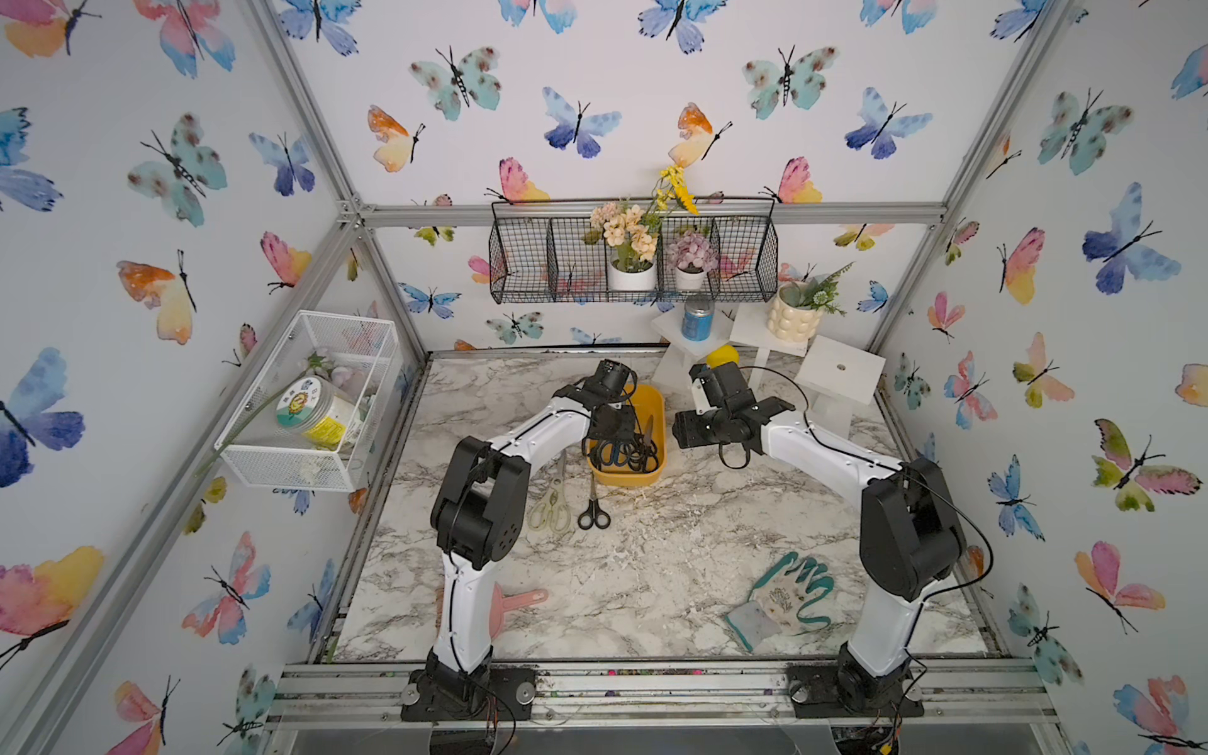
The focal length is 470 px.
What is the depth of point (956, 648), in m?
0.80
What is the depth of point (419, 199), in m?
0.95
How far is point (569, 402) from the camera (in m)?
0.71
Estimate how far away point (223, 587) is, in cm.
67.5
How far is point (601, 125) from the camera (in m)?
0.86
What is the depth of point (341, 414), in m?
0.67
